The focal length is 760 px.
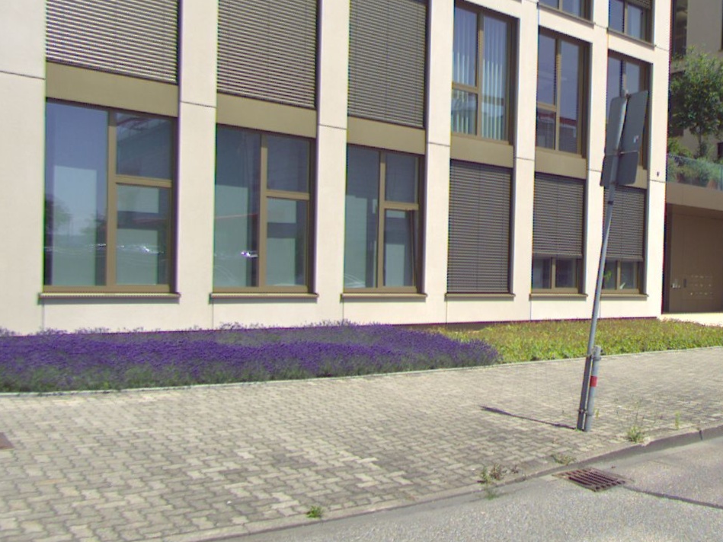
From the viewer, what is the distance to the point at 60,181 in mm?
13305

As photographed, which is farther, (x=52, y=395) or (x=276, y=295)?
(x=276, y=295)

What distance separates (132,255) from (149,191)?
3.73 ft

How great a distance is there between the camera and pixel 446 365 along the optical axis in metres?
11.8

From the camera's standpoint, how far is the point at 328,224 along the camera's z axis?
50.4ft

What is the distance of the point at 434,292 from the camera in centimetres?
1681

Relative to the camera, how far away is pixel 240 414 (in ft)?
27.1

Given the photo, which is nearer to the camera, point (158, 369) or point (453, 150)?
point (158, 369)

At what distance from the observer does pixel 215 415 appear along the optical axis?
8.15 meters

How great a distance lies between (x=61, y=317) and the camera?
1285 cm

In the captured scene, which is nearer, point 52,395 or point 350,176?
point 52,395

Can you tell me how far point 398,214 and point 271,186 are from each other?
3071 mm

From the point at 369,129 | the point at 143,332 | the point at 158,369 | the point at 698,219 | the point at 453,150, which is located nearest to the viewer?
the point at 158,369

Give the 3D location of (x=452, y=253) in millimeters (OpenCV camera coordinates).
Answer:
(2096, -396, 17256)

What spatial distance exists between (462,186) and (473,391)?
836cm

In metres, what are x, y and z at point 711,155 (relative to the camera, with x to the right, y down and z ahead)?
(15.85, -5.08, 32.56)

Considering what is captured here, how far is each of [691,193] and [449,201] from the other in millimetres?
12306

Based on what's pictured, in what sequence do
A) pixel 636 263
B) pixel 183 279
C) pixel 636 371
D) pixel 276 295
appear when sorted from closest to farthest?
1. pixel 636 371
2. pixel 183 279
3. pixel 276 295
4. pixel 636 263

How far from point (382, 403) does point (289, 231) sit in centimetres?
720

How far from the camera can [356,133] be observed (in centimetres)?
1576

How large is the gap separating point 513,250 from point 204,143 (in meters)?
7.81

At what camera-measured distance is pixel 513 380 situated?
10658 mm

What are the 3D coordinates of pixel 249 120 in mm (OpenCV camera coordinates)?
(-2016, -2684, 14562)
